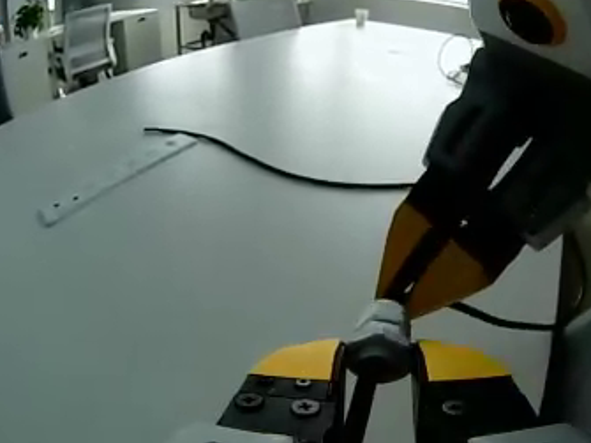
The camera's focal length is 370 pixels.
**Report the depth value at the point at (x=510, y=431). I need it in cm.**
About 6.0 cm from the camera.

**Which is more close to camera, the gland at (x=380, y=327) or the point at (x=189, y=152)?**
That would be the gland at (x=380, y=327).

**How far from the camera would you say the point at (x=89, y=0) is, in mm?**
4699 mm, roughly.

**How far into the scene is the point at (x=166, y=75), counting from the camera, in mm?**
982 mm.

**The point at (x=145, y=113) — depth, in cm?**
It's about 73.5 cm away.

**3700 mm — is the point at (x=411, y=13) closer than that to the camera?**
Yes.

